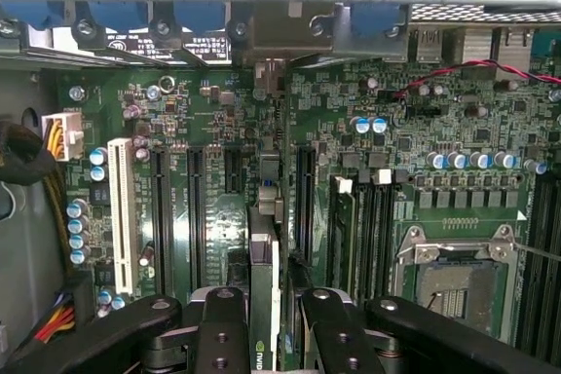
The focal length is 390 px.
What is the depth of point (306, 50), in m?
0.107
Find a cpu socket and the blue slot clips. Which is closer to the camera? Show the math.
Cpu socket: at (460, 281), depth ≈ 23.2 cm
Blue slot clips: at (201, 17), depth ≈ 8.9 cm
Depths: 8.9 < 23.2
Closer: blue slot clips
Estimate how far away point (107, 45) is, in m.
0.104
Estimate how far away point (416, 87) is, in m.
0.208
